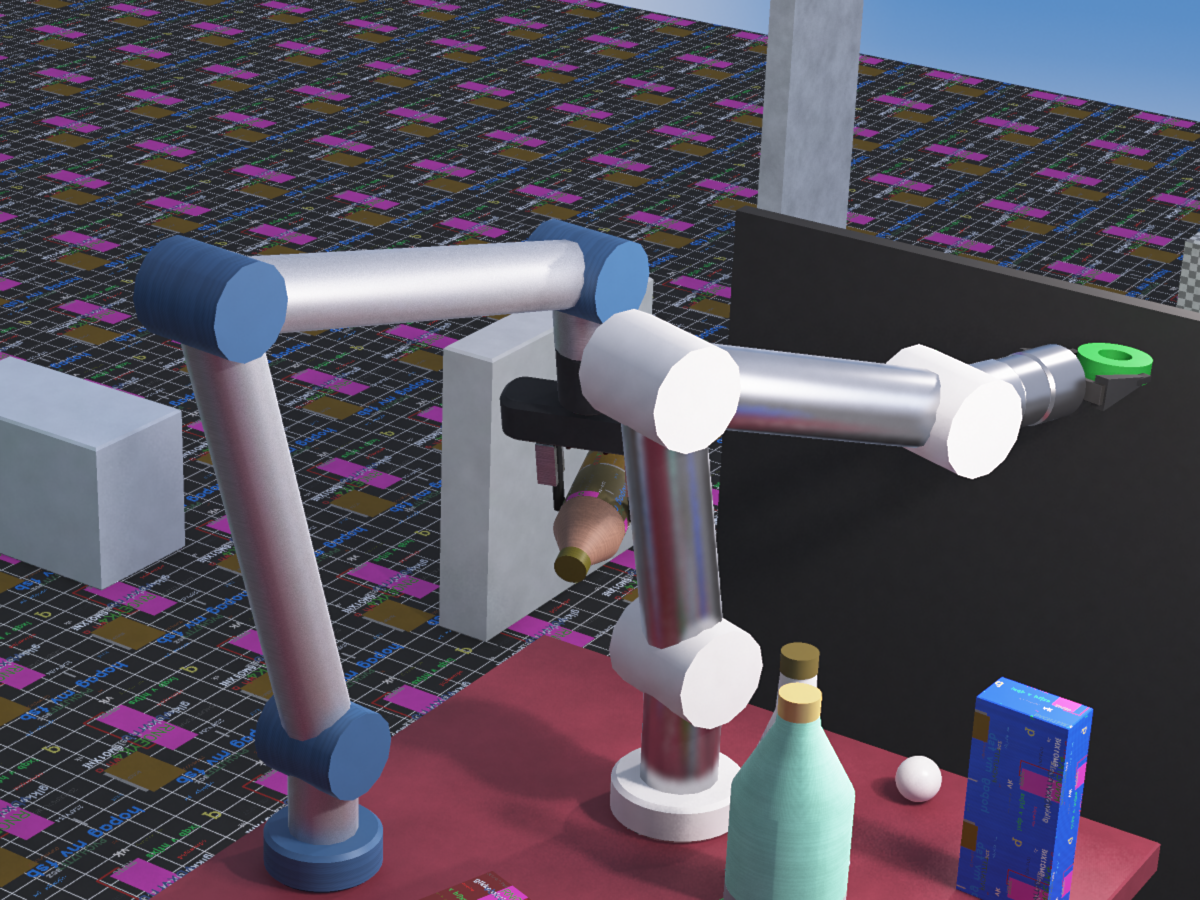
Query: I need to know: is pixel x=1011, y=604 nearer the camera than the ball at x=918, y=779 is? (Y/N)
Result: N
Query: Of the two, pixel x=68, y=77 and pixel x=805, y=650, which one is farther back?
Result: pixel x=68, y=77
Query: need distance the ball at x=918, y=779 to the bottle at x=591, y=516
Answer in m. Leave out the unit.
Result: 0.36
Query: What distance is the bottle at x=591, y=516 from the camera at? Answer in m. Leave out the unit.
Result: 2.39
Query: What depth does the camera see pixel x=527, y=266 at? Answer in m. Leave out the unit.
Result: 2.18
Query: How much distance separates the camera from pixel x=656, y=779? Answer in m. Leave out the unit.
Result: 2.30
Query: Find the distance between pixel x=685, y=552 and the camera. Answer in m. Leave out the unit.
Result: 2.20
